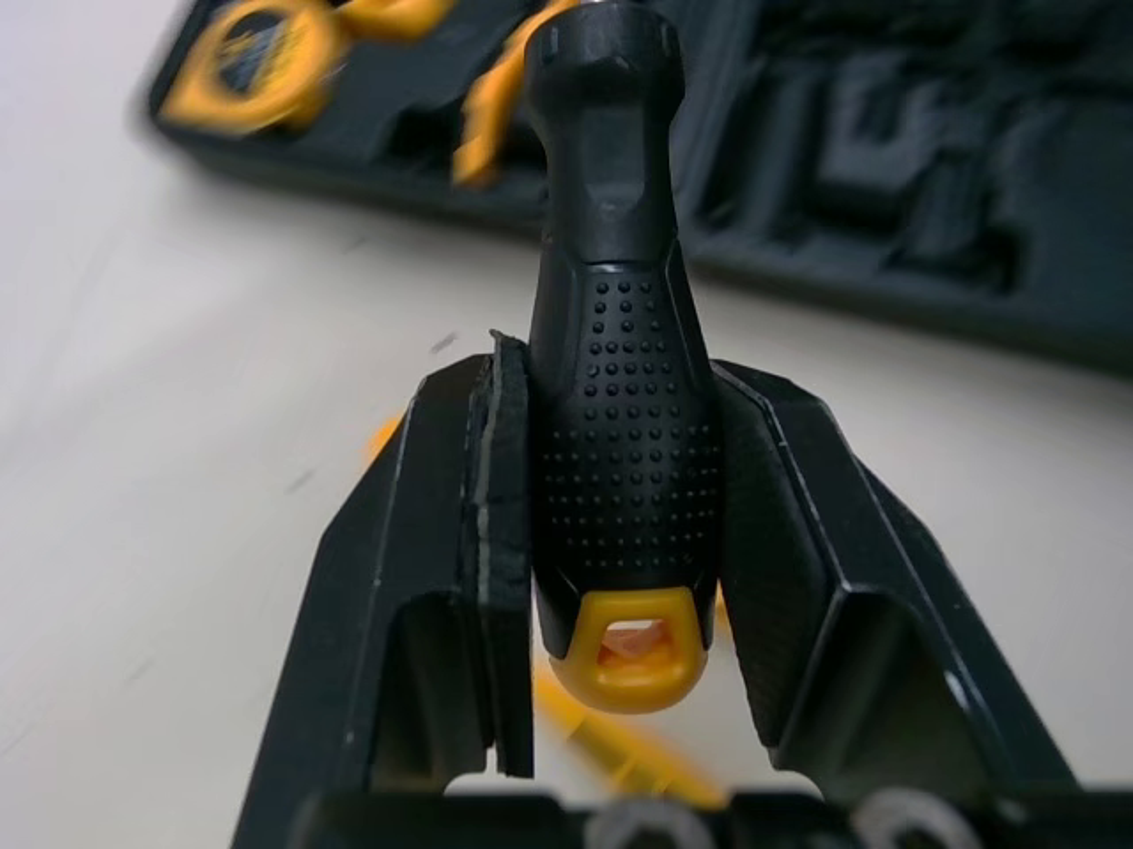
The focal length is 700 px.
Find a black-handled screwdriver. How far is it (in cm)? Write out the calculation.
Position in the image: (620, 443)
Opposite edges: (530, 359), (707, 355)
Apparent size = sqrt((707 - 530)^2 + (359 - 355)^2) = 177 px
Real size ≈ 2.1 cm
Distance = focal length * real size / apparent size = 700 * 2.1 / 177 = 8.3 cm
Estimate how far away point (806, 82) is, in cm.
21.7
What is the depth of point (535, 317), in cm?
8.7
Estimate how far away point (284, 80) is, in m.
0.25
